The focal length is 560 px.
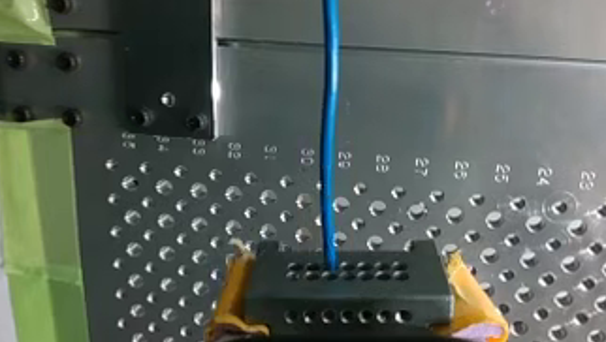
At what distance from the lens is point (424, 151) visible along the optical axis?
0.284 m

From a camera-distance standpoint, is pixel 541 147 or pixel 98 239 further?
pixel 98 239

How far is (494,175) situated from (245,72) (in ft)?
0.447

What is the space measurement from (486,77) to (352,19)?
7.0cm

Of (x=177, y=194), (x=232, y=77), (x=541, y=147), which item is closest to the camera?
(x=541, y=147)

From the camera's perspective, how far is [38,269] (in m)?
0.355

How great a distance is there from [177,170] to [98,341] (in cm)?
12.9

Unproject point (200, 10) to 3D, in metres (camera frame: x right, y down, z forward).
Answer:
(-0.050, -0.079, 0.286)

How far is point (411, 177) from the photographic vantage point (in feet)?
0.946

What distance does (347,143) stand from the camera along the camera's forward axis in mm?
291

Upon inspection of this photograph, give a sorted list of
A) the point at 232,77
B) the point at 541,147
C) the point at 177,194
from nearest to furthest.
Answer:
the point at 541,147
the point at 232,77
the point at 177,194

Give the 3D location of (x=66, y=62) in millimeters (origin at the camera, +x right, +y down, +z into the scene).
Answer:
(-125, -57, 314)

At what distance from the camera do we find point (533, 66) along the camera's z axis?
26.2cm

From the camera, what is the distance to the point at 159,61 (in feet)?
0.981

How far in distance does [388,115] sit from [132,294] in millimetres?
188

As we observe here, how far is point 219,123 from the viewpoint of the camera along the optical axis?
0.998 feet

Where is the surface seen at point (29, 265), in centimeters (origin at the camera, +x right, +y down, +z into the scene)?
(-16.6, 5.8, 35.5)

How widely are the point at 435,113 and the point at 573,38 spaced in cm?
7.0

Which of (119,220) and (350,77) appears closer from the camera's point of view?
(350,77)

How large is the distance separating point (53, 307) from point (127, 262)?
0.063m

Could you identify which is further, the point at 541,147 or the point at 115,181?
the point at 115,181

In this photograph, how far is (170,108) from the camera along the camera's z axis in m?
0.303

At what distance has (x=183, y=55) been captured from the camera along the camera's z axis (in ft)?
0.968
